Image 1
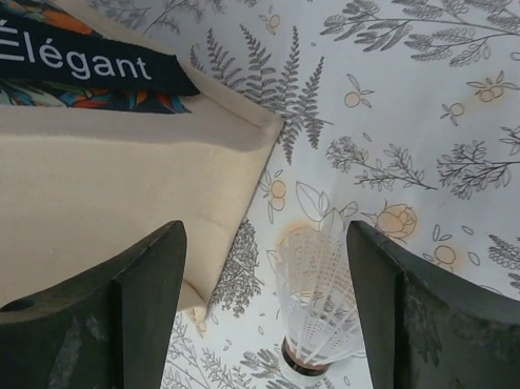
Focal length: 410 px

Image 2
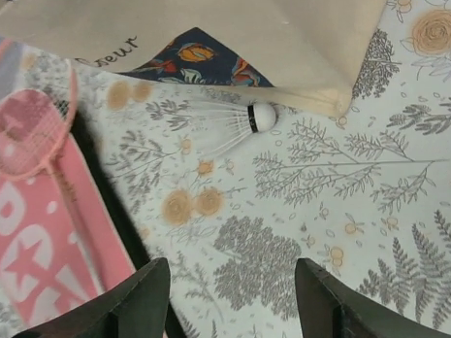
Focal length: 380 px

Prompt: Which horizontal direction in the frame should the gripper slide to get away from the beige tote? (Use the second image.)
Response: Left

